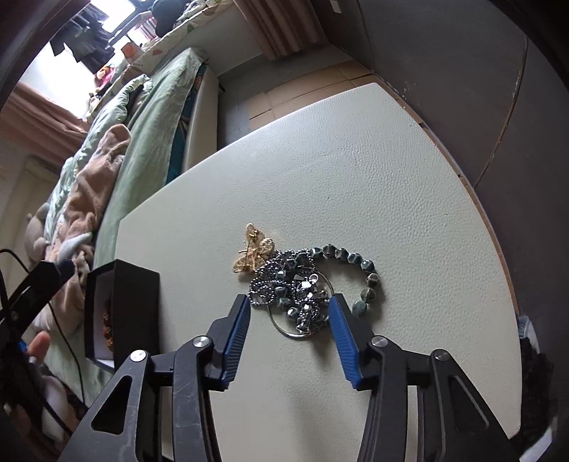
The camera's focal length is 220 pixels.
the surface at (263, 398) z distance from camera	0.131 m
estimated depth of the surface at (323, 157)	0.175 m
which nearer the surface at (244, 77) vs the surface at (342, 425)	the surface at (342, 425)
